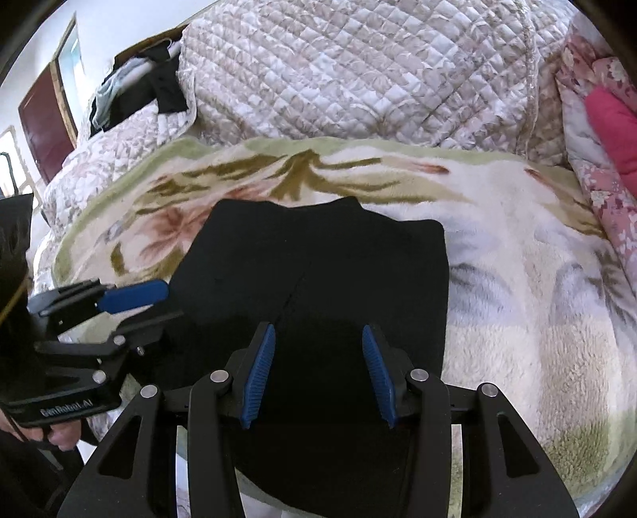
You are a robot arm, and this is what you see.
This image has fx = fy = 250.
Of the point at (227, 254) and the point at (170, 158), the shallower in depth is the point at (227, 254).
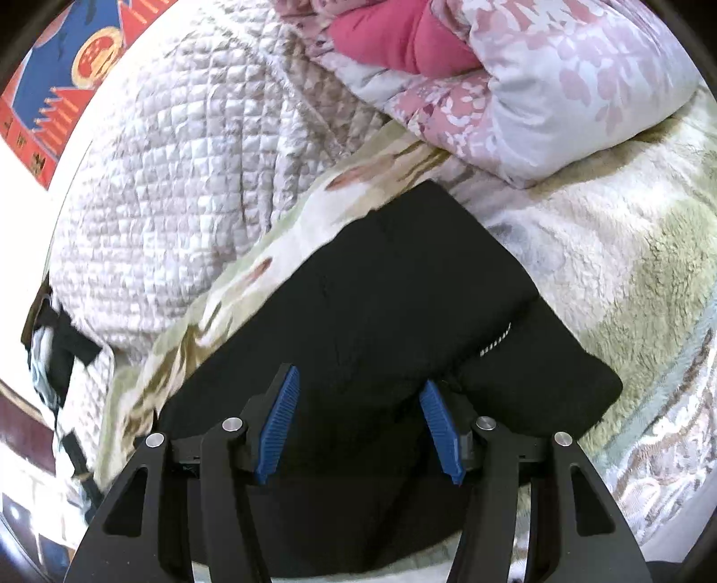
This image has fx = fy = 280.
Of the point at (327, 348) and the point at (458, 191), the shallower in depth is the point at (327, 348).
